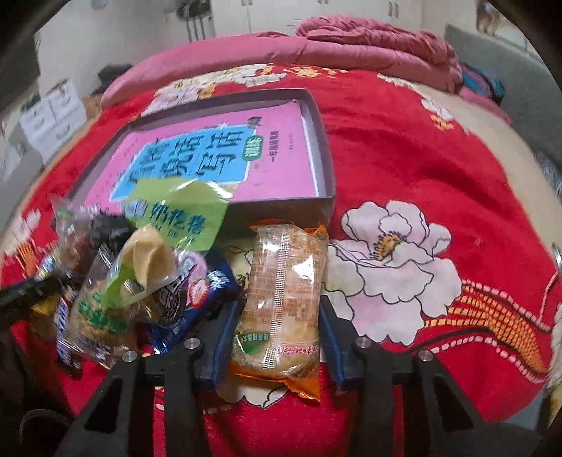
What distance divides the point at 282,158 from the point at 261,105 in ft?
0.448

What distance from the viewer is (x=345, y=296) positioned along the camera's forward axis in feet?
0.384

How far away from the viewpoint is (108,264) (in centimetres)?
10.7

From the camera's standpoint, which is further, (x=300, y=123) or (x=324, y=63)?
(x=324, y=63)

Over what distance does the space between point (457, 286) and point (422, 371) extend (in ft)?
0.290

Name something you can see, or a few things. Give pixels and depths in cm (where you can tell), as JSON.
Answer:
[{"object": "slim remote", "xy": [556, 256]}, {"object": "clear orange-edged cracker packet", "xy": [283, 282]}, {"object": "pink duvet", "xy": [317, 46]}, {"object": "box", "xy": [281, 206], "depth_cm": 12.8}, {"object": "blue biscuit packet", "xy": [197, 298], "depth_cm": 10.5}, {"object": "green packet", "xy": [176, 214], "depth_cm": 11.9}]

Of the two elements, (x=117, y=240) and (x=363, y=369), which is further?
(x=117, y=240)

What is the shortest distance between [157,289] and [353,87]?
15.95 inches

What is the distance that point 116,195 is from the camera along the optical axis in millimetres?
192

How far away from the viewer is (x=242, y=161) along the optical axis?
0.196 metres

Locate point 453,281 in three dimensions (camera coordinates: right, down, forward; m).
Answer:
(0.119, 0.024, 0.110)

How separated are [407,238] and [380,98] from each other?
0.936ft

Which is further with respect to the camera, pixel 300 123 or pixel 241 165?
pixel 300 123

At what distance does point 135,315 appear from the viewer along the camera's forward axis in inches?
3.90

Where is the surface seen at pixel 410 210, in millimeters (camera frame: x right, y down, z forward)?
(99, -27, 139)

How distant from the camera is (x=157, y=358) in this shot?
0.069m

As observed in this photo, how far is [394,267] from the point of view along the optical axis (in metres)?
0.120

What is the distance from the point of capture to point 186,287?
0.109 metres
